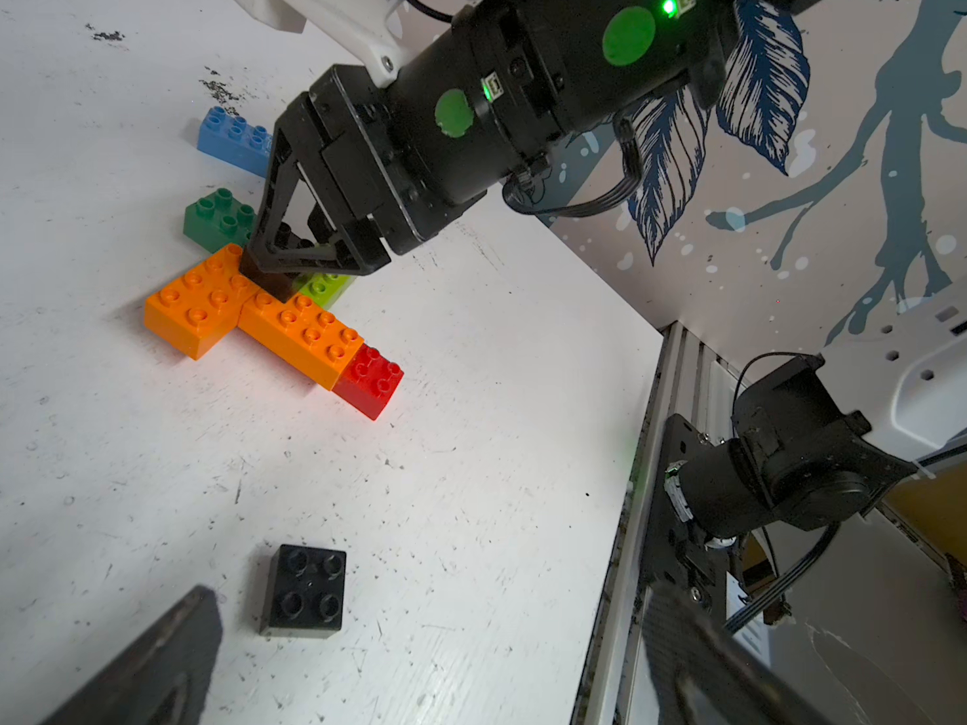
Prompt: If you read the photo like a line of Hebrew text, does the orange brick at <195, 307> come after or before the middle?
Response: after

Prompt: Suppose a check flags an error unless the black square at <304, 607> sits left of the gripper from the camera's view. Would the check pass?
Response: yes

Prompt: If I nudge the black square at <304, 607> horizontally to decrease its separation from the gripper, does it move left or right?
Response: right

